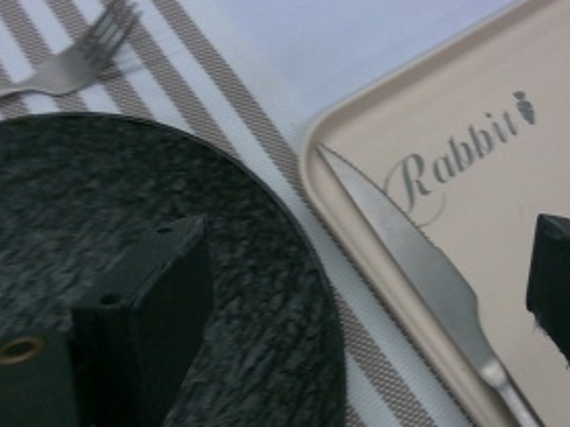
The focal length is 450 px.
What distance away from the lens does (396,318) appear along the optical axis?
18.4 cm

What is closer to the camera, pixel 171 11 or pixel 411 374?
pixel 411 374

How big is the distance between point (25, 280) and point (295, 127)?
0.130 metres

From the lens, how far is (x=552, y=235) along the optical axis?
8.5 centimetres

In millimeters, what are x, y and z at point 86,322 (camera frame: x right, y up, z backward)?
(-30, -16, -72)

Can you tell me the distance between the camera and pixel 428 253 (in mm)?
193

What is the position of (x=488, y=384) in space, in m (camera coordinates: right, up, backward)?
(0.080, -0.068, -0.170)

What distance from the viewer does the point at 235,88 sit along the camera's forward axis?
0.230m

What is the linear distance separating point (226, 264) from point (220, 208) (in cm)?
2.3

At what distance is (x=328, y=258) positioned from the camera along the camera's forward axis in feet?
0.646

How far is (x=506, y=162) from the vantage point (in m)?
0.210

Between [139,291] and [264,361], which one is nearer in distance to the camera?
[139,291]

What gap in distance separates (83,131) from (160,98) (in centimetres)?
4.5

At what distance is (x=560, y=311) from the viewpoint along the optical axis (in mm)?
83

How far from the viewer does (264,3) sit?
0.250m

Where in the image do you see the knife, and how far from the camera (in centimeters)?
[415,262], 19.2 centimeters

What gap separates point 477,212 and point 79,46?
0.213m
